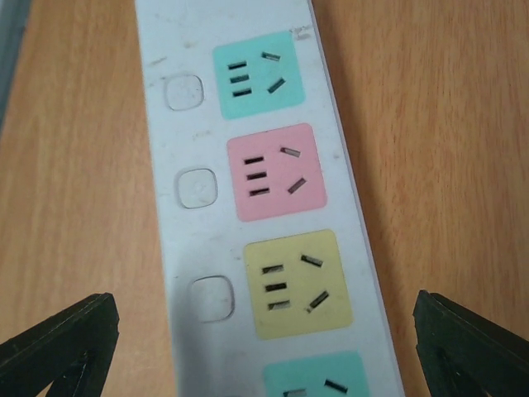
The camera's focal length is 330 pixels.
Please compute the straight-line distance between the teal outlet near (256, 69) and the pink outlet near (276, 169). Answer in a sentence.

The straight-line distance between the teal outlet near (256, 69) and the pink outlet near (276, 169) is 0.04 metres.

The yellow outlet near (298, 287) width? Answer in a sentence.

A grasp on the yellow outlet near (298, 287) requires a jaw opening of about 0.03 metres.

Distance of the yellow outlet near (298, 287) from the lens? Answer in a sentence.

Judging by eye, the yellow outlet near (298, 287) is 0.11 metres from the camera.

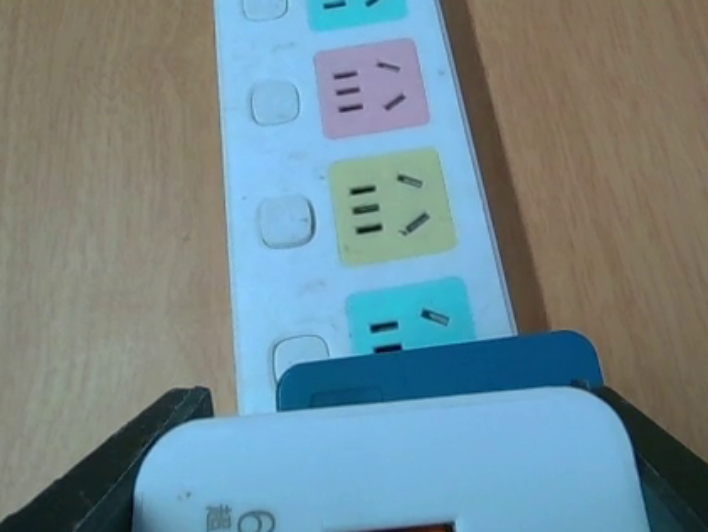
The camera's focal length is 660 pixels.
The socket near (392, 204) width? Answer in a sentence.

A grasp on the socket near (392, 204) requires a jaw opening of about 0.03 metres.

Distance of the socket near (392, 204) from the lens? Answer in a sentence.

Judging by eye, the socket near (392, 204) is 0.20 metres from the camera.

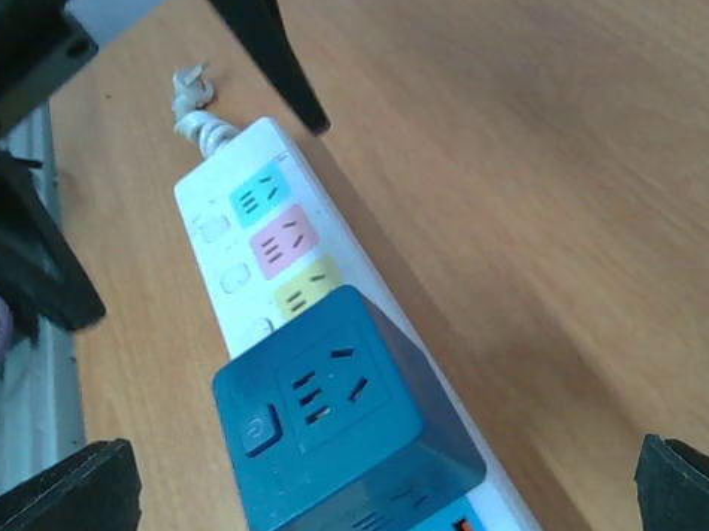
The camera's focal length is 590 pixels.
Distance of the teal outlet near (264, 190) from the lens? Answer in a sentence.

Judging by eye, the teal outlet near (264, 190) is 0.33 metres from the camera.

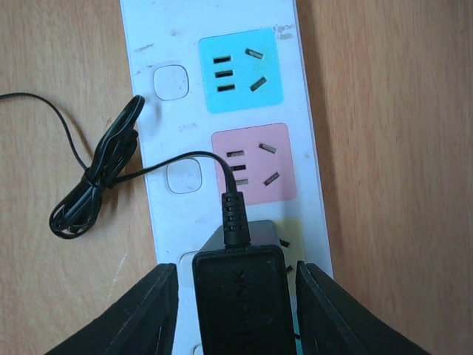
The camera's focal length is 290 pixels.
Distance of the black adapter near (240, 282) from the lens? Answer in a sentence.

Judging by eye, the black adapter near (240, 282) is 0.08 metres from the camera.

